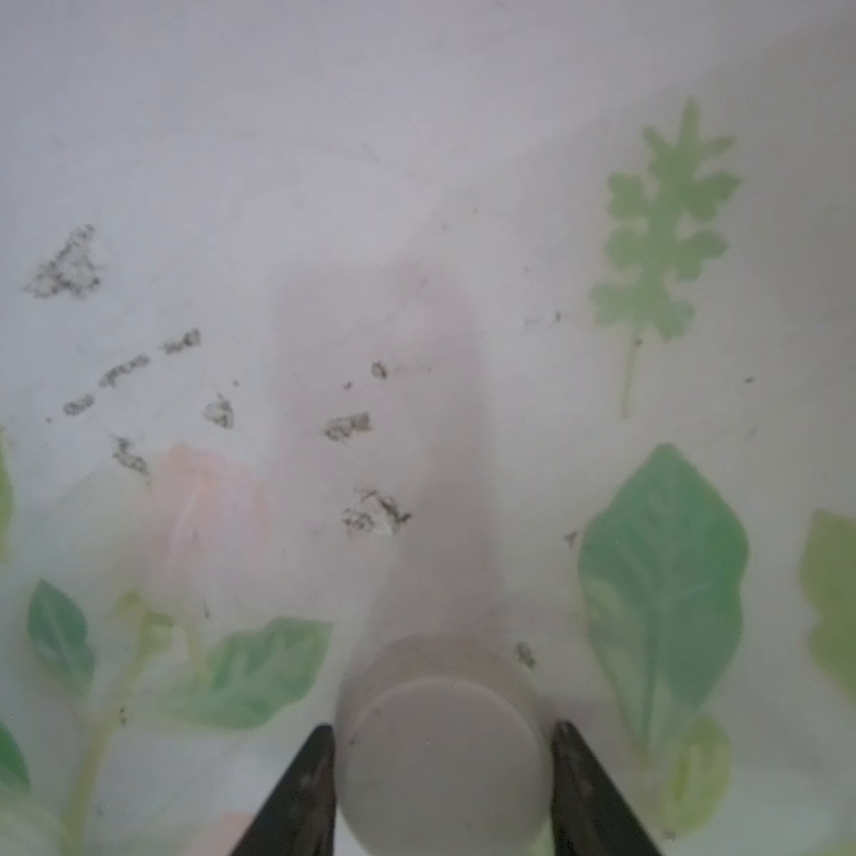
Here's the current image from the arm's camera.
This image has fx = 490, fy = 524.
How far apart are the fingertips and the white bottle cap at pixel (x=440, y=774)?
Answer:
~1.1 centimetres
